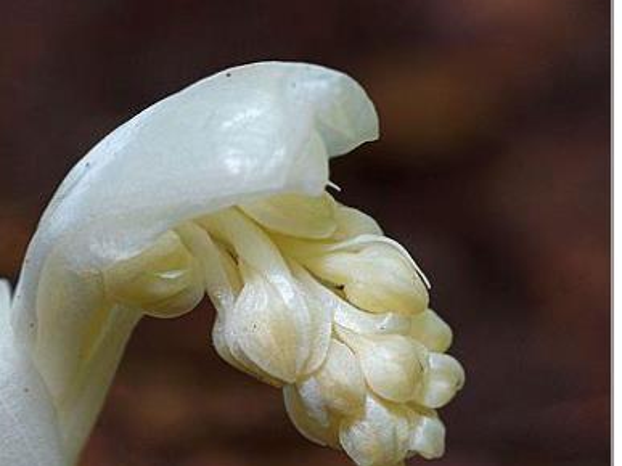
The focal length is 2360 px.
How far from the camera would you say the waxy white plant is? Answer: 17.0 centimeters.
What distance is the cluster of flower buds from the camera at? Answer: 15.9 centimeters.
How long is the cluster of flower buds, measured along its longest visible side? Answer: 2.3 centimeters.
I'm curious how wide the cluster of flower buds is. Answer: 1.3 centimeters.
